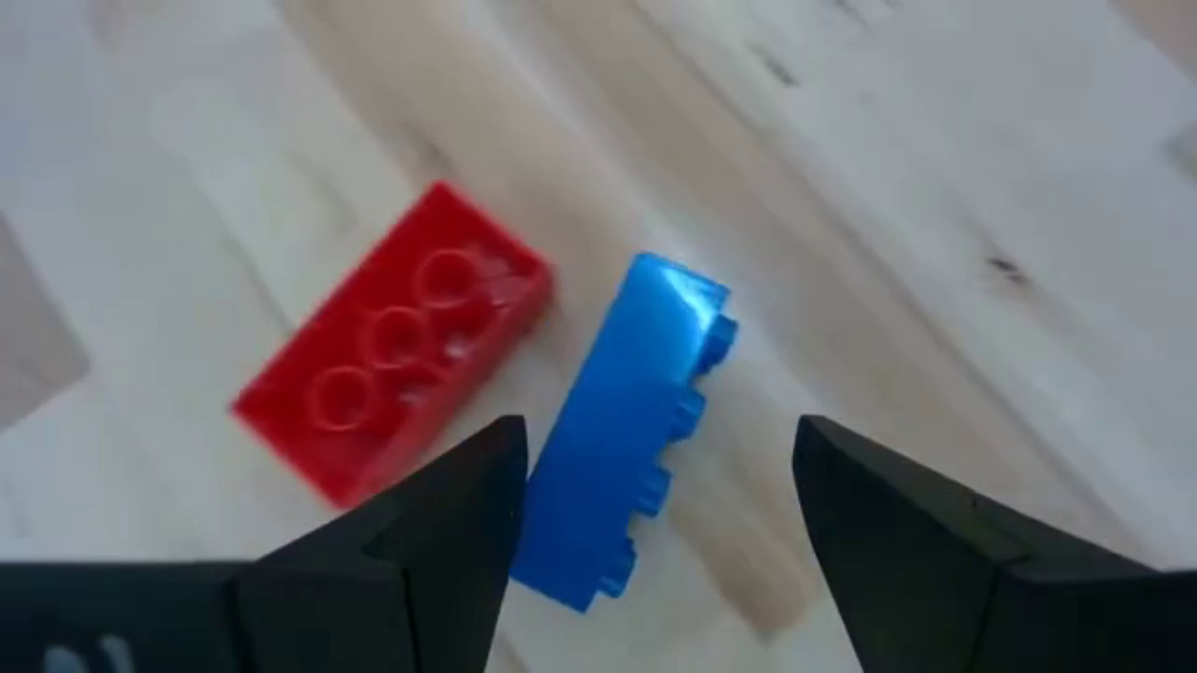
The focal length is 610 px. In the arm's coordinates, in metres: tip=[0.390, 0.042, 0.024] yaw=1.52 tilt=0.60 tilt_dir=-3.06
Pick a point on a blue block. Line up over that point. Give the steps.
Blue block: pixel (627, 421)
Going straight down, the gripper lands at: (664, 442)
Gap right in the picture ≈ -0.006 m
Gap up in the picture ≈ 0.004 m
Picture right, in the arm's axes = (cos(yaw), sin(yaw)) = (cos(1.52), sin(1.52)) = (0.051, 0.999)
Picture up, in the arm's axes = (-sin(yaw), cos(yaw)) = (-0.999, 0.051)
Move = gap right · picture right + gap up · picture up = -0.006 · (0.051, 0.999) + 0.004 · (-0.999, 0.051) = (-0.004, -0.006) m
Target = tip + move = (0.390, 0.042) + (-0.004, -0.006) = (0.386, 0.036) m
Length of the move = √((-0.004)² + (-0.006)²) = 0.007 m
Lined up already (within 0.02 m)? 0.007 < 0.02, so yes
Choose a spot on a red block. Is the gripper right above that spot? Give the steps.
Red block: pixel (391, 346)
Going straight down, the gripper lands at: (664, 442)
Gap right in the picture ≈ -0.054 m
Gap up in the picture ≈ 0.019 m
Picture right, in the arm's axes = (cos(yaw), sin(yaw)) = (cos(1.52), sin(1.52)) = (0.051, 0.999)
Picture up, in the arm's axes = (-sin(yaw), cos(yaw)) = (-0.999, 0.051)
Move = gap right · picture right + gap up · picture up = -0.054 · (0.051, 0.999) + 0.019 · (-0.999, 0.051) = (-0.022, -0.053) m
Target = tip + move = (0.390, 0.042) + (-0.022, -0.053) = (0.368, -0.011) m
Length of the move = √((-0.022)² + (-0.053)²) = 0.057 m
Lined up (within 0.02 m)? 0.057 ≥ 0.02, so no
